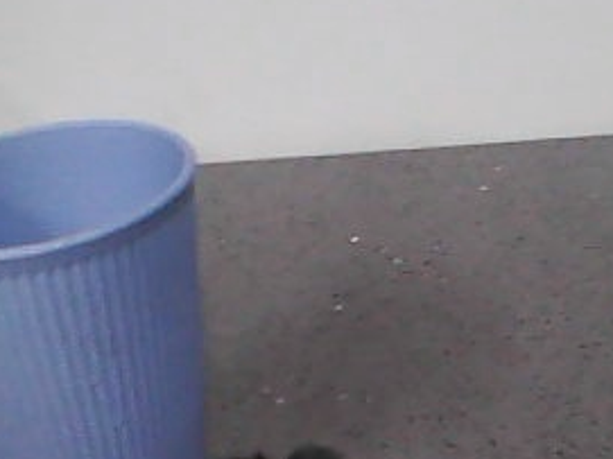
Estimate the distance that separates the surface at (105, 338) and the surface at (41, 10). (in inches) Approximately 12.1 in
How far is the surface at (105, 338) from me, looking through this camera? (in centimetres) Approximately 26.9 cm
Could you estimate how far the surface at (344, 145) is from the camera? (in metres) Approximately 0.556 m
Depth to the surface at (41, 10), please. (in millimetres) Approximately 536 mm
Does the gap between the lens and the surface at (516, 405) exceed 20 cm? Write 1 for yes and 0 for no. 1
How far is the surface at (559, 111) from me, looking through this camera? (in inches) Approximately 21.0 in
